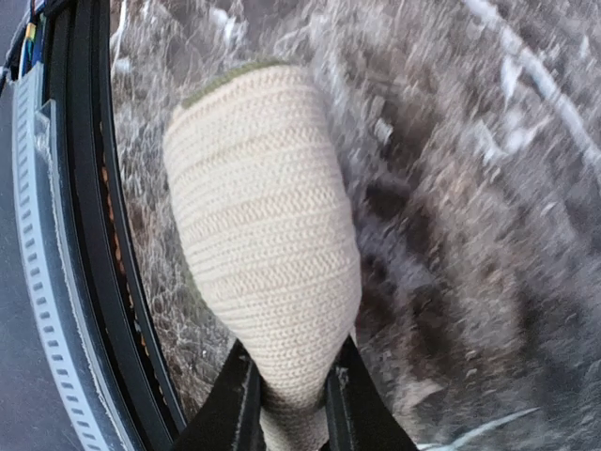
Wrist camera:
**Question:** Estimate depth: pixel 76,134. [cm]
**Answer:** Around 17.3 cm.

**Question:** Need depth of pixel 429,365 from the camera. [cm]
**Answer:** The camera is 11.9 cm from pixel 429,365.

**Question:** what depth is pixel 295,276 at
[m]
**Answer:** 0.061 m from the camera.

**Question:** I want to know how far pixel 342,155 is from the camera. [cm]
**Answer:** Approximately 12.9 cm.

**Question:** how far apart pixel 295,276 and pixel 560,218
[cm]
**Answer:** Close to 12.1 cm.

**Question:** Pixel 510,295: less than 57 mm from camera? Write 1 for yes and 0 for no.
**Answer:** 0

